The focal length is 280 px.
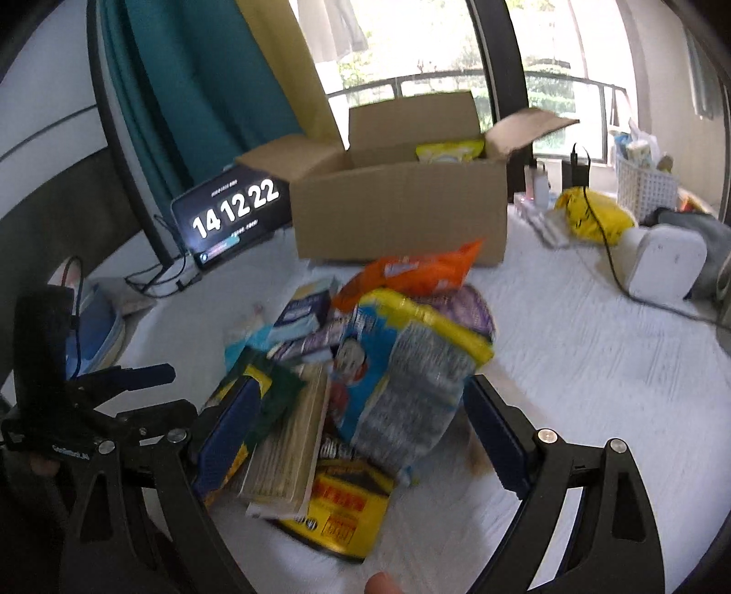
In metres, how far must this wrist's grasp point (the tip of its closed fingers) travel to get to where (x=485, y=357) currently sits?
0.070

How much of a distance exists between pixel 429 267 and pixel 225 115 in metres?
0.549

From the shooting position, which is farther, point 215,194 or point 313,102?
point 215,194

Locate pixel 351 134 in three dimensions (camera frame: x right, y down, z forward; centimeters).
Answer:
(-2.1, -34.1, 51.0)

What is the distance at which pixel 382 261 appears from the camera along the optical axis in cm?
26.1

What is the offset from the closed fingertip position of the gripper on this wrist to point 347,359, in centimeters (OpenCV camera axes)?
(-1.1, 0.5, 6.1)

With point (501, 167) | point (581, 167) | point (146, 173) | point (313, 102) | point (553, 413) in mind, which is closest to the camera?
point (553, 413)

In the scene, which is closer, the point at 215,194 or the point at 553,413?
the point at 553,413

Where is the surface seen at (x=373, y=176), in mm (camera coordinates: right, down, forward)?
(14, -141, 300)

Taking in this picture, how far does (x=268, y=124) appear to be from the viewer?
47.3 centimetres

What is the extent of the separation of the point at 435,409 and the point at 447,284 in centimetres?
10.9

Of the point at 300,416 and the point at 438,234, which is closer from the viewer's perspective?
the point at 300,416

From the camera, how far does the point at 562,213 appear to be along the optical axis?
0.294 meters

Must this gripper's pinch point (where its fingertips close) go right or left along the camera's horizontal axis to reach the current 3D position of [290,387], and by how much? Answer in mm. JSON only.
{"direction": "left", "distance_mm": 51}

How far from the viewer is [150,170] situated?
0.492 meters

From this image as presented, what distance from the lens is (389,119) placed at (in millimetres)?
481

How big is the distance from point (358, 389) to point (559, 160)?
7.082 feet

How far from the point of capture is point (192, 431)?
0.232 feet

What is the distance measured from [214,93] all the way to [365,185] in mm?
445

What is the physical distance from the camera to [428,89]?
1.454 meters

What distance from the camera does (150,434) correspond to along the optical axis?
0.115 m

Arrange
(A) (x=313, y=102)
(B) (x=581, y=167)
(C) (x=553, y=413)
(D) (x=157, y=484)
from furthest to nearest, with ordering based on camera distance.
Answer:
1. (A) (x=313, y=102)
2. (B) (x=581, y=167)
3. (C) (x=553, y=413)
4. (D) (x=157, y=484)

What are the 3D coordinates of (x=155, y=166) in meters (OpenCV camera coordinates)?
(-0.505, -0.328, 0.497)

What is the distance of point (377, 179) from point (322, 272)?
15.8 centimetres

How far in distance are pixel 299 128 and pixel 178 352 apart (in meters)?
0.476

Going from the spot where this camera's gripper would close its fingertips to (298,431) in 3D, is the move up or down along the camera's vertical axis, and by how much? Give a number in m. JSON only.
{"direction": "down", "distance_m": 0.048}

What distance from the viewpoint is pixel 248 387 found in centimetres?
10.1
